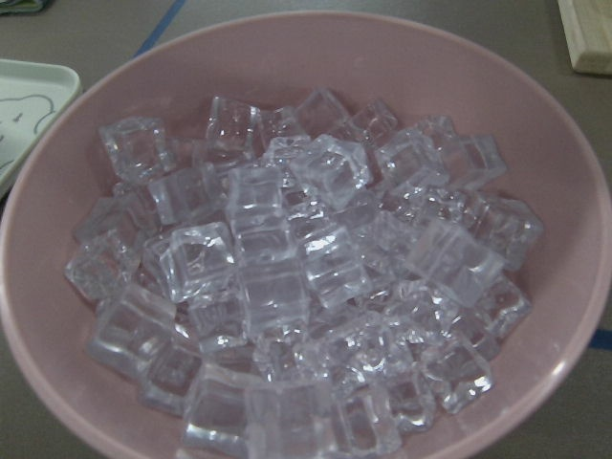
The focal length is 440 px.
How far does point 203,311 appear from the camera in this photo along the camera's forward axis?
17.0 centimetres

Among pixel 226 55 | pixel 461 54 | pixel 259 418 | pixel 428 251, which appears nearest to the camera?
pixel 259 418

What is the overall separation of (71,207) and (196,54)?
9.3cm

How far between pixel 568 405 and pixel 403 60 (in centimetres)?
17.3

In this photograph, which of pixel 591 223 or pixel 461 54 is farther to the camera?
pixel 461 54

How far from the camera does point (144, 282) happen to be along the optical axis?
179 millimetres

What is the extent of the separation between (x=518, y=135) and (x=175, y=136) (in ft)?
0.52

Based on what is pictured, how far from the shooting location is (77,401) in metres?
0.12

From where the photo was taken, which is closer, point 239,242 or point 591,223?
point 591,223

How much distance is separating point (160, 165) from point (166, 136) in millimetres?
24

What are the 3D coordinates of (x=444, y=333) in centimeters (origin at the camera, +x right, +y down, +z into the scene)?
(4.9, 3.6, 16.0)

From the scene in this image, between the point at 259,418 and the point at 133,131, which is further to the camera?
the point at 133,131

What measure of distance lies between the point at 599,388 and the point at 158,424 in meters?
0.19

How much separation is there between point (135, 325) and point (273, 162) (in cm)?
9.2

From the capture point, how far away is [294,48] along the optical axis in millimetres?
223

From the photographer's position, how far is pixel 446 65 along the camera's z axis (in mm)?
200

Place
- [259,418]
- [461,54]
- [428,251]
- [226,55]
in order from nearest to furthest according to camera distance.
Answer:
[259,418] → [428,251] → [461,54] → [226,55]

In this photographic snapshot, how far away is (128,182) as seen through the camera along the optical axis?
198 millimetres

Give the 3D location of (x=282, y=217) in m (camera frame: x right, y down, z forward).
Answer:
(-0.010, -0.006, 0.189)

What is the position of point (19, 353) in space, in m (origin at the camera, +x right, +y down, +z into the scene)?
(-0.080, 0.034, 0.124)

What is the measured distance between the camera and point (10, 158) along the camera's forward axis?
0.31 metres

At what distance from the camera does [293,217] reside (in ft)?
0.63

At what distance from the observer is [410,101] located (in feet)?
0.72
